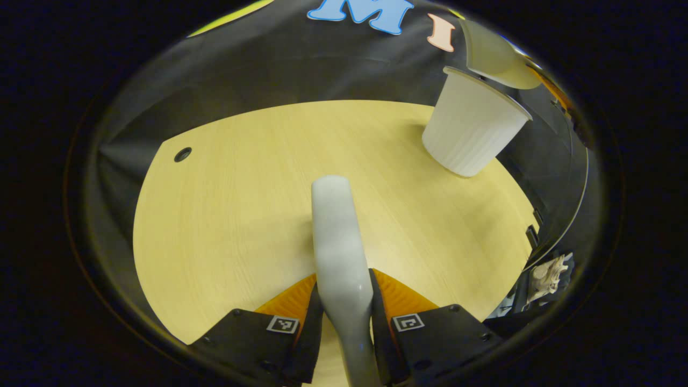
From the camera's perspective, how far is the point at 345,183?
0.526ft

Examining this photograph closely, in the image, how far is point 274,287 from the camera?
18.6 cm

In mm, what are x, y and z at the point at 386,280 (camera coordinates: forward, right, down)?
(129, 37, 82)

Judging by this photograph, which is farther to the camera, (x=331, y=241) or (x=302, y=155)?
(x=302, y=155)

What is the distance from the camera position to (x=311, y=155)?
33.3 cm

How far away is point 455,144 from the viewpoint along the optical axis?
307 millimetres

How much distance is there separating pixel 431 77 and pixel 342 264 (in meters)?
0.778

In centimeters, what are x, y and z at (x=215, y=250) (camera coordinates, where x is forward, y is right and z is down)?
(19.6, -19.3, 9.3)

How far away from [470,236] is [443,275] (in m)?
0.118

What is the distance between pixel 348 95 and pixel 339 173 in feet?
1.301

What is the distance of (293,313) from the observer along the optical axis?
0.083m

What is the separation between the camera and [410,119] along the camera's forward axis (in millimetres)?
509

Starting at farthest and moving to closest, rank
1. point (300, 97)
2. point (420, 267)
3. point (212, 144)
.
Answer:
point (300, 97)
point (212, 144)
point (420, 267)

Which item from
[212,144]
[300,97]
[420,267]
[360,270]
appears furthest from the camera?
[300,97]

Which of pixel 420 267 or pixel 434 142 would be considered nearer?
pixel 420 267

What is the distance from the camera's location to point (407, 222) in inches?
10.72

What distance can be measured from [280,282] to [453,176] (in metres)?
0.440

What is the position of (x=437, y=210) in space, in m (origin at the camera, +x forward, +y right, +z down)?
(0.295, 0.182, 0.031)

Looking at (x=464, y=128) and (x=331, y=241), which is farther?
(x=464, y=128)

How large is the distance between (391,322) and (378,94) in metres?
0.699

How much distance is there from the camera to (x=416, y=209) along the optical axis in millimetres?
289

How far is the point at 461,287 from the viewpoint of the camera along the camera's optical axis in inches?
8.11

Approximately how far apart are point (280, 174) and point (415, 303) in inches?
11.58
